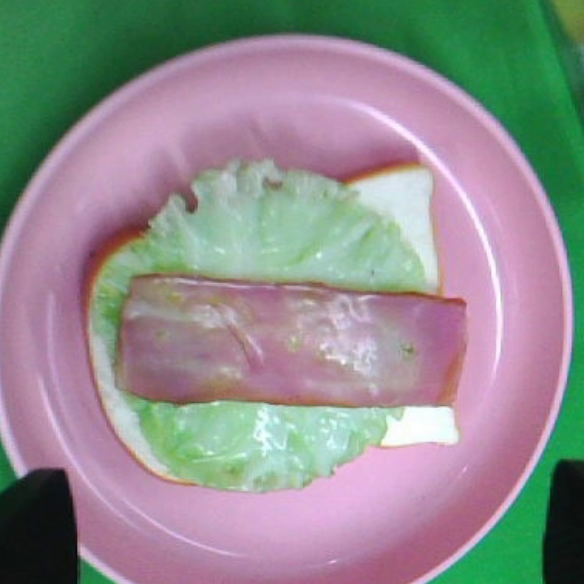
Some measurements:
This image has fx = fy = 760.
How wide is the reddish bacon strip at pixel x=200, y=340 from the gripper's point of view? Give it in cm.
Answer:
4.3 cm
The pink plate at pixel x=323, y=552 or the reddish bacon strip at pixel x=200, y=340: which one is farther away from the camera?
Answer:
the pink plate
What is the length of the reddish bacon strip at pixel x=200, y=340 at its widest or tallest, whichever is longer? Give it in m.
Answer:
0.124 m
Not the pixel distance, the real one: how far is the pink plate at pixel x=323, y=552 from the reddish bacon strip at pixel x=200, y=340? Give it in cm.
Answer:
10.6 cm
